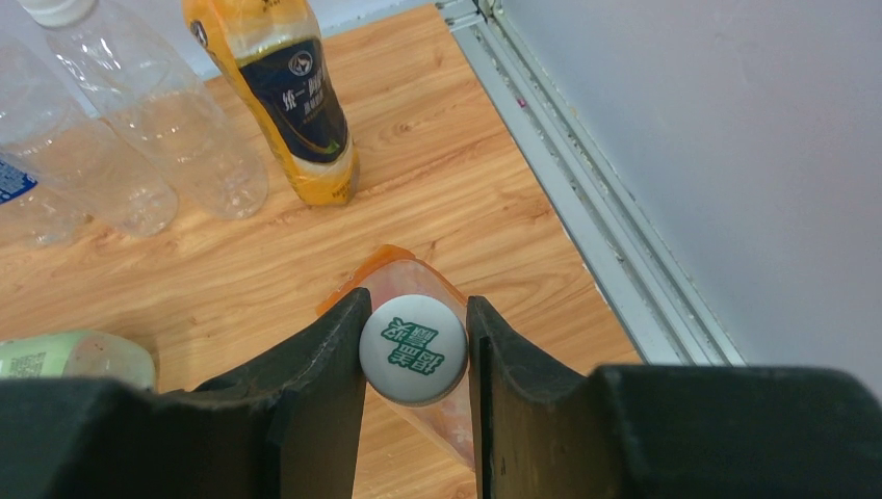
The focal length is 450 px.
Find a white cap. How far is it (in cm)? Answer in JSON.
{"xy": [414, 345], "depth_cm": 11.8}
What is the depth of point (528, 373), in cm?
7.9
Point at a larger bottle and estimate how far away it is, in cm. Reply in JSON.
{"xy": [141, 87], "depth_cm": 25.8}
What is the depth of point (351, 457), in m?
0.113
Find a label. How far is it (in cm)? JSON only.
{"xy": [286, 77], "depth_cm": 25.9}
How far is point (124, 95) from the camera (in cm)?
25.9
